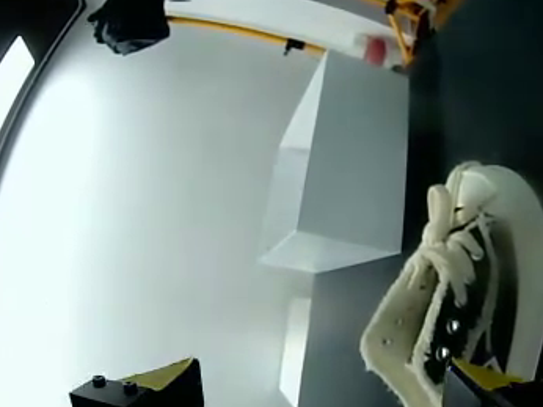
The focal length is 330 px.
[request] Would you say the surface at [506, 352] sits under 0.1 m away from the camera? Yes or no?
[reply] no
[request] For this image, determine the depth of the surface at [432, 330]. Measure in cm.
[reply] 16.0 cm
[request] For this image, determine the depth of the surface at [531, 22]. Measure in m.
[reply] 0.217 m
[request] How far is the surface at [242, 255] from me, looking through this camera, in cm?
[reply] 160.4 cm
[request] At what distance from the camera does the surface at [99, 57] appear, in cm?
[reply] 181.2 cm
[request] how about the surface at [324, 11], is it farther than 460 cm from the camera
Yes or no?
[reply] no
